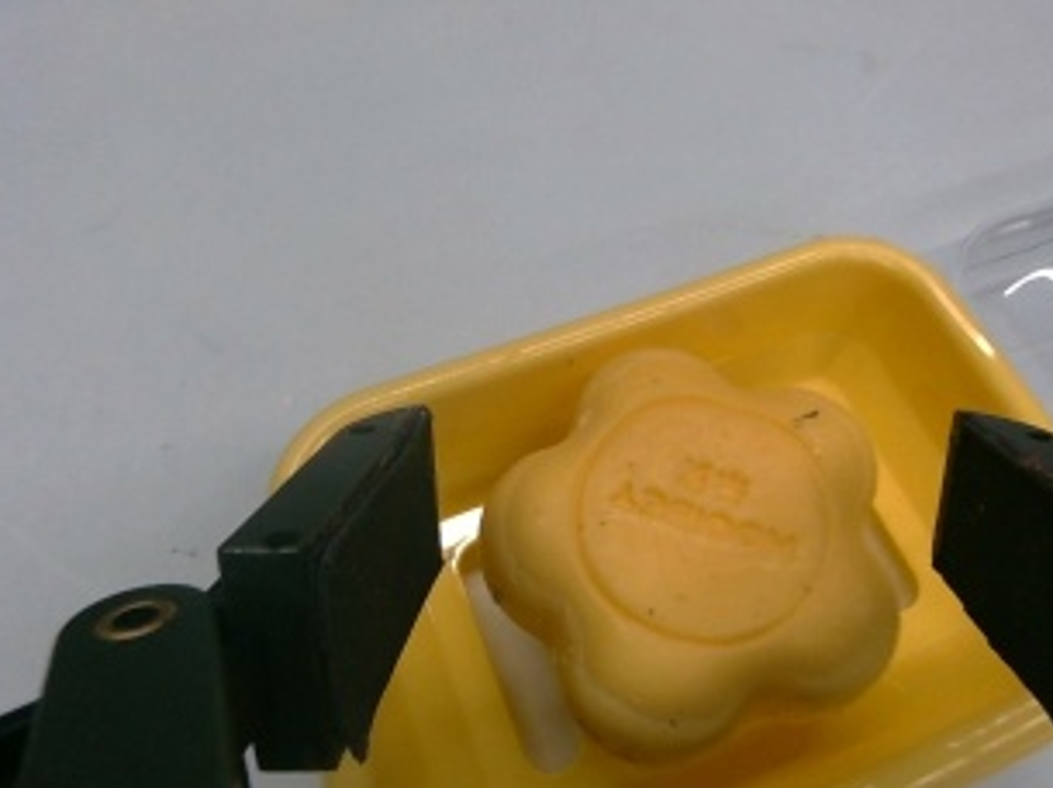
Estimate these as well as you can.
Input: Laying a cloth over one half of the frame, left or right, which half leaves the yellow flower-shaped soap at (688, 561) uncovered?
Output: Left
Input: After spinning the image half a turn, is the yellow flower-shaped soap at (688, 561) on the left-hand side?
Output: Yes
